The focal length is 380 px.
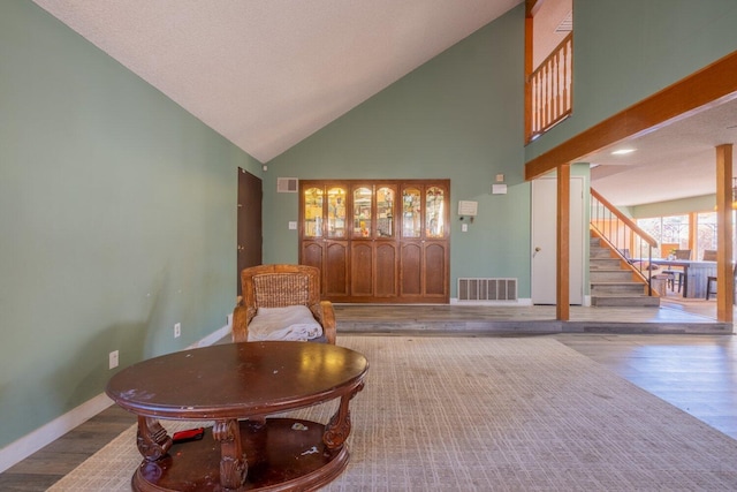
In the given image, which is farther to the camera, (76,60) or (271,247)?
(271,247)

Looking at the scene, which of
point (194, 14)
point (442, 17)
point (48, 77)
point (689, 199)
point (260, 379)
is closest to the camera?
point (260, 379)

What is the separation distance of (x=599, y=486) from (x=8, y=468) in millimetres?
2915

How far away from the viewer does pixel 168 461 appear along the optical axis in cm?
185

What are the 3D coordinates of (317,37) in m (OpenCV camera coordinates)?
(-0.49, -2.00, 3.64)

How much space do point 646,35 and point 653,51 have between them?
0.22 meters

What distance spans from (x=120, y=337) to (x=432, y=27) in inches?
200

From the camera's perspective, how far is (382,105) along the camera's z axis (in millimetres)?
6270

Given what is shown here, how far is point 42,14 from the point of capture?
2098 mm

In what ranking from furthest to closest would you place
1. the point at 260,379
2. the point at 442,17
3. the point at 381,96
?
the point at 381,96 > the point at 442,17 > the point at 260,379

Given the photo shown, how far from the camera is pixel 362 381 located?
1912mm

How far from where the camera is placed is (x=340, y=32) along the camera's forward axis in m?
3.82

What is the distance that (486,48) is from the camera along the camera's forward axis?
20.3ft

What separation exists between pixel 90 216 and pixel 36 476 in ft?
4.77

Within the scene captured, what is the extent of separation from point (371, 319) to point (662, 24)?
4276 mm

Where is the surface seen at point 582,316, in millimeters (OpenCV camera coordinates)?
(2978, 979, 5293)

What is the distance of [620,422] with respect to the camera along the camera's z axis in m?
2.47

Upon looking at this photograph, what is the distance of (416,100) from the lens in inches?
246

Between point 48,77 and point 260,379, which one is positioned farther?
point 48,77

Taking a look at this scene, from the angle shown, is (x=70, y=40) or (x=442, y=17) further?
(x=442, y=17)

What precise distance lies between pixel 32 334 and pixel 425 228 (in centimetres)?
509

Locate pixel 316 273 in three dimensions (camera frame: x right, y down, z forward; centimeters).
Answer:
(-49, 26, 356)

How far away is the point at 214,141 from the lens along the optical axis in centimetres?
430
